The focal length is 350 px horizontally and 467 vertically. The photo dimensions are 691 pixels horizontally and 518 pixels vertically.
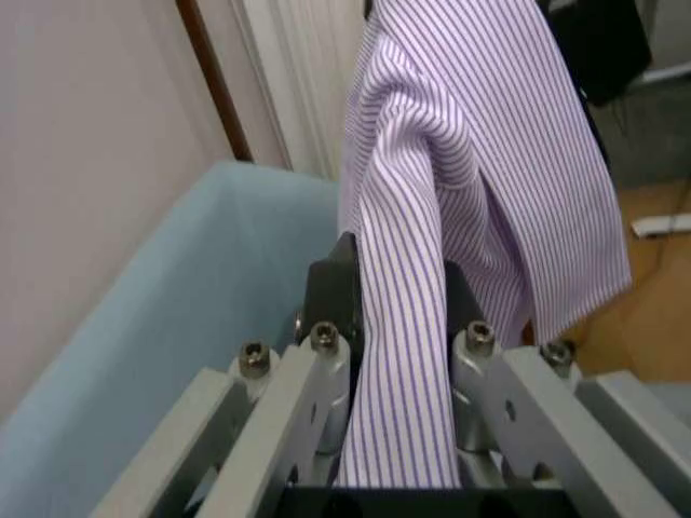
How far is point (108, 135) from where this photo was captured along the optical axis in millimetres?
745

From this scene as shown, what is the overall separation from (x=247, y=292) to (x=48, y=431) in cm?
48.9

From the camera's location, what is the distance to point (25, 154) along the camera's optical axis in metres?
0.603

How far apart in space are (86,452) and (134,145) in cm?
50.5

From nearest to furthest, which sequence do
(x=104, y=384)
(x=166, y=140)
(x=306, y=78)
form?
(x=104, y=384), (x=166, y=140), (x=306, y=78)

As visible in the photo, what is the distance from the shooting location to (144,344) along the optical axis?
65.5 centimetres

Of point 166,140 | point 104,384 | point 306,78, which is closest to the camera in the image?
point 104,384

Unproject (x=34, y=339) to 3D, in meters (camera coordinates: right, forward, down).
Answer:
(-0.535, 0.602, 0.102)

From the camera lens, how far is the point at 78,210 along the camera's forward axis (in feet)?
2.234

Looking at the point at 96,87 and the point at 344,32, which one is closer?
the point at 96,87

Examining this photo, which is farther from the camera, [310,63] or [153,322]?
[310,63]

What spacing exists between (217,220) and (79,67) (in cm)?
35.2

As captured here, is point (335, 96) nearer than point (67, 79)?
No

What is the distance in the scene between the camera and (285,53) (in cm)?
119.4

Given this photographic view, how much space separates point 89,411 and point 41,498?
0.098m

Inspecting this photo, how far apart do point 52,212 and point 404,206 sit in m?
0.762

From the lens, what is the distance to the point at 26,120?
0.607m

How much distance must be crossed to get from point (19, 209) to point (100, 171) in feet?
0.525

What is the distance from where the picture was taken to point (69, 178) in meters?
0.667

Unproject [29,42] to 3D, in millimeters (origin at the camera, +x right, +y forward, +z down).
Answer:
(-556, 618, -291)

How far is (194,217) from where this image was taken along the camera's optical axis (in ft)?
2.683

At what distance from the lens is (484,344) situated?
9.6cm

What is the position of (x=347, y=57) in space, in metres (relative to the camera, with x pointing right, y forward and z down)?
(0.015, 1.155, -0.504)
